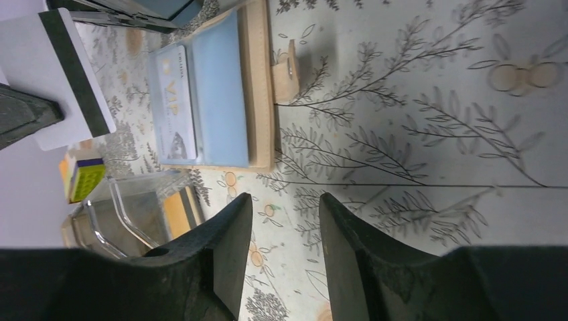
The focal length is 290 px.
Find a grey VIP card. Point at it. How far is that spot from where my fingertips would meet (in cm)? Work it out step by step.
Where the fingertips would meet: at (285, 199), depth ≈ 14.9 cm
Grey VIP card: at (175, 106), depth ≈ 23.1 cm
Forward = object depth − fingertip depth = 23.1 − 14.9 = 8.2 cm
Right of the fingertips ≈ -8.8 cm
Down from the fingertips ≈ -6.4 cm
Total distance = √(forward² + right² + down²) = √(8.2² + (-8.8)² + (-6.4)²) = 13.6 cm
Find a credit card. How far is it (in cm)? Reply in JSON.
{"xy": [67, 67], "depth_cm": 19.7}
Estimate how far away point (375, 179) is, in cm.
13.9
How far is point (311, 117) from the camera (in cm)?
15.9
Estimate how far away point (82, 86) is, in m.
0.201
